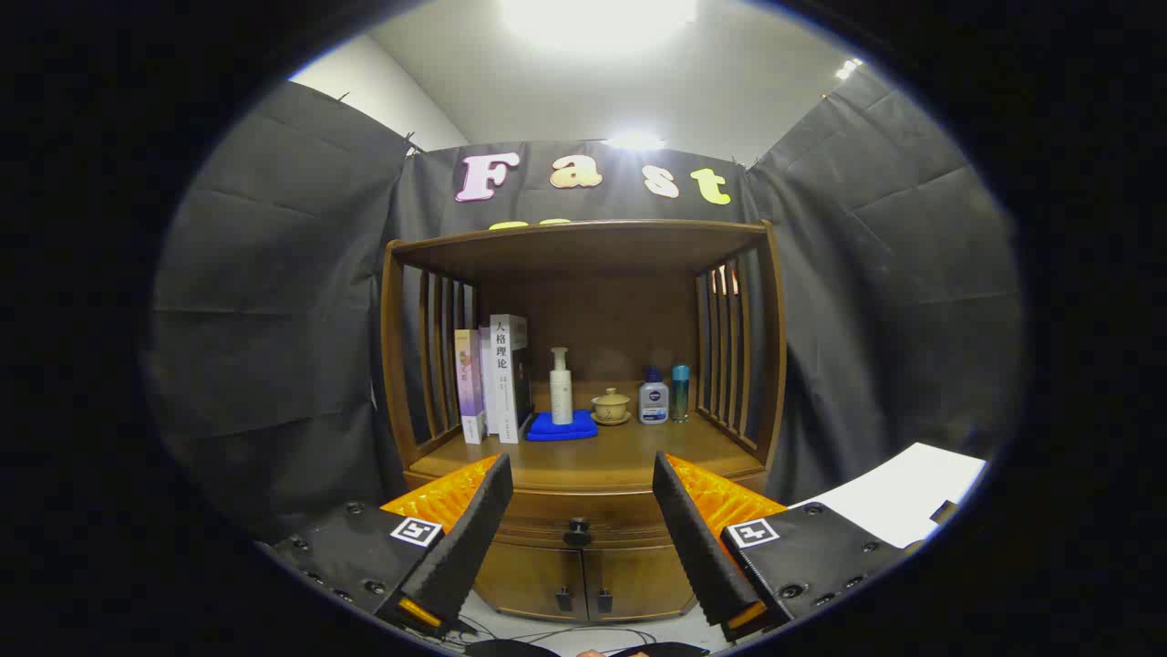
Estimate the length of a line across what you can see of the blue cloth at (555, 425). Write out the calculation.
True size ≈ 12.2 cm
Opposite edges: (530, 427), (595, 423)
Size in the image = √((595 − 530)² + (427 − 423)²) = 65 px
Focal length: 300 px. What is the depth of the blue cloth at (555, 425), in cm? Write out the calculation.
Depth = focal length × true size / size in the image = 300 × 12.2 / 65 = 56.3 cm
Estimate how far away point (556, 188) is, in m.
1.135
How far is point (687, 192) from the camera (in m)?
1.243
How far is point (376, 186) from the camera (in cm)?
84.2
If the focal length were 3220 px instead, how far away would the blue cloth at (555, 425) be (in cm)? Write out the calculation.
Depth = focal length × true size / size in the image = 3220 × 12.2 / 65 = 604.4 cm
